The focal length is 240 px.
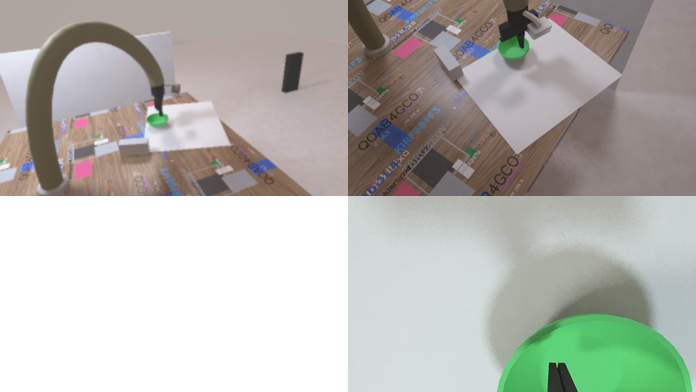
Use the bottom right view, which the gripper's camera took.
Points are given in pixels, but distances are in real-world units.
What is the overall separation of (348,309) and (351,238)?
0.045 meters

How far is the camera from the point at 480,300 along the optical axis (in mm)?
149

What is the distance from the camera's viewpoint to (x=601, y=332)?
14.4 cm

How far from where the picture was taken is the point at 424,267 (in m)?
0.145

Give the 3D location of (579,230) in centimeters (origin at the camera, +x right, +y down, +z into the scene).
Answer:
(3.3, -3.6, 13.8)

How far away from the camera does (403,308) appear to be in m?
0.152

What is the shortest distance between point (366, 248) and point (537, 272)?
0.103m

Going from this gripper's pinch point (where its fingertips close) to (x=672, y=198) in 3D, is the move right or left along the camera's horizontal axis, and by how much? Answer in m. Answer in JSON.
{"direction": "right", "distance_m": 0.065}

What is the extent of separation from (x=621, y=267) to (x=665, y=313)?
4.1cm

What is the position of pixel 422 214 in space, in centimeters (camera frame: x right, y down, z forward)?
(-5.7, -4.5, 13.8)

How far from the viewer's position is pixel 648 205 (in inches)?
5.25

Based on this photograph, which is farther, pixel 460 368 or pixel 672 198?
pixel 460 368

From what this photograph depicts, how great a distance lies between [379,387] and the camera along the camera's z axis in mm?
167

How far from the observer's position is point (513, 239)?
5.50 inches

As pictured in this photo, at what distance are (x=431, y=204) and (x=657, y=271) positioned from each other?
13.6 centimetres

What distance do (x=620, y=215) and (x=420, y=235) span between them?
0.115 meters

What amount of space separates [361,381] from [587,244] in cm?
17.6

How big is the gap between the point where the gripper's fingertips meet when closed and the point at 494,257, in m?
0.074

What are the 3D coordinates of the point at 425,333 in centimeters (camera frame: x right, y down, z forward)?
(-6.2, 2.6, 15.6)

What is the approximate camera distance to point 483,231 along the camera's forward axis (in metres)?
0.139

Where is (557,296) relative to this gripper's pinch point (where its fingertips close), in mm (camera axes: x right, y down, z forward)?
(4, -40, 23)

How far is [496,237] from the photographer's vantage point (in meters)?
0.140
